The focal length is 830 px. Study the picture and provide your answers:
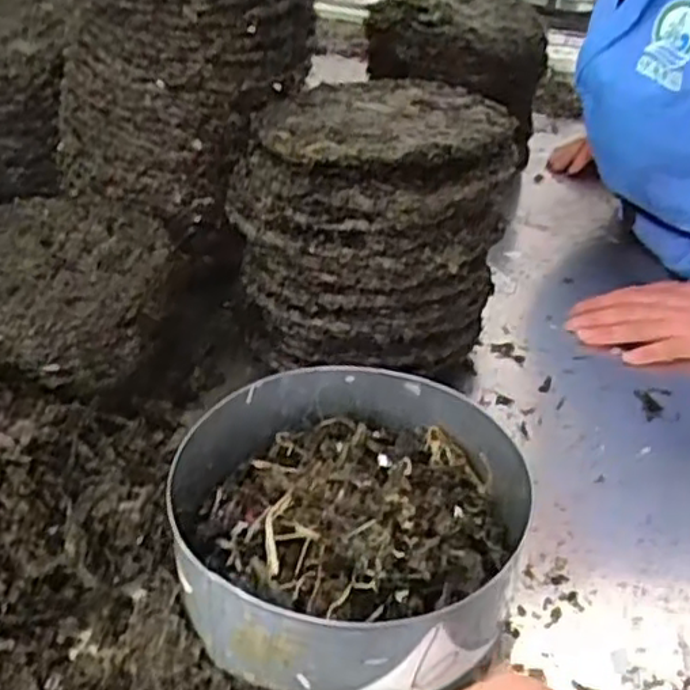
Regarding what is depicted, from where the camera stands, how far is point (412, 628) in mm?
389

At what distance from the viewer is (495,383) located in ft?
2.29

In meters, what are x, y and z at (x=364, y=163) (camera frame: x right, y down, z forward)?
(0.014, -0.129, 0.585)

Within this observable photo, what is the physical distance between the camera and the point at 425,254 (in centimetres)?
59.9

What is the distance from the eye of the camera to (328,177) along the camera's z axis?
60.7 cm

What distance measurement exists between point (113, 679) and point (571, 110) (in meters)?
1.26

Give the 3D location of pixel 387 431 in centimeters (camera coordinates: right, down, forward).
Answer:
(2.9, 5.9, 56.5)

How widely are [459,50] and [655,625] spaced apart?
733 mm

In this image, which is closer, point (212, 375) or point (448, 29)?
point (212, 375)

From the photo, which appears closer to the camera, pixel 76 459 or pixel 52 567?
pixel 52 567

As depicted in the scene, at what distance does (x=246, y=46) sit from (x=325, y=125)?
104 mm

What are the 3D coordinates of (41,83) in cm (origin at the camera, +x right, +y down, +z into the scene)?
(-28.8, -24.8, 78.5)

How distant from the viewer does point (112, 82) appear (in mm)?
679

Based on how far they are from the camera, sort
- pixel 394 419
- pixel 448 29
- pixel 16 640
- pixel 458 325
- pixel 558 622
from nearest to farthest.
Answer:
pixel 16 640 → pixel 558 622 → pixel 394 419 → pixel 458 325 → pixel 448 29

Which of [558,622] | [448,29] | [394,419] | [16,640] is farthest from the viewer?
[448,29]

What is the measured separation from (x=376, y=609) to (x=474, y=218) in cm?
32.0

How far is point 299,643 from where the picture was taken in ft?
1.30

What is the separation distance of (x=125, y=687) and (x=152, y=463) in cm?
15.0

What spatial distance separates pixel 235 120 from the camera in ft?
2.32

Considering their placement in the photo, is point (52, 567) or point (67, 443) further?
point (67, 443)

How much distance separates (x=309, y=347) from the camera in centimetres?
65.8

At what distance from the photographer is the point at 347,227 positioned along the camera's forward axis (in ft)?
1.91

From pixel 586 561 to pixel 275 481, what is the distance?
211 mm
